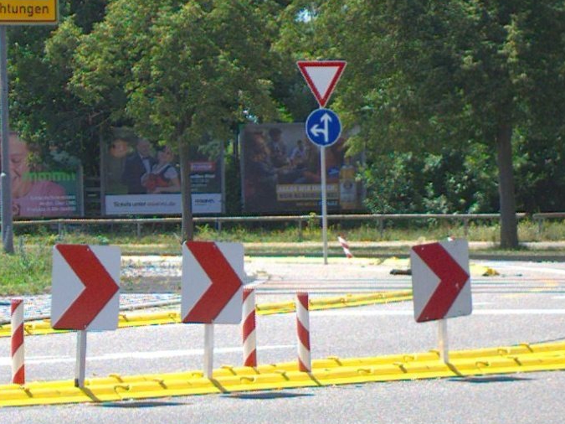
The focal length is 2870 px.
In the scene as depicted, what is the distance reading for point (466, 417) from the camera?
16.3m

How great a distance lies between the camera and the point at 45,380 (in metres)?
18.5

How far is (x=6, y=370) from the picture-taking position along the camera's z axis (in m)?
19.2

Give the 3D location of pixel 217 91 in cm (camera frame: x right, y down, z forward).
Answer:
(-162, -296, 7128)

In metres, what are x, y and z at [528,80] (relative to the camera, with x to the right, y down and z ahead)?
(5.21, -2.78, 61.17)

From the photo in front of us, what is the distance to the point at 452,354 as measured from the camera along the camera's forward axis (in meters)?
21.1

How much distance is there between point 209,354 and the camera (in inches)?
825

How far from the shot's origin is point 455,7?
203ft

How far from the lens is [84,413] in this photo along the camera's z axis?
16.8 metres

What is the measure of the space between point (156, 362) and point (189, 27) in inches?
1958

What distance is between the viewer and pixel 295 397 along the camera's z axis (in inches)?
717

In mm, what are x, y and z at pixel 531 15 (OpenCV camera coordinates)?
(5303, -4171, 61781)

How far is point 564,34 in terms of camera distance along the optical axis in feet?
200
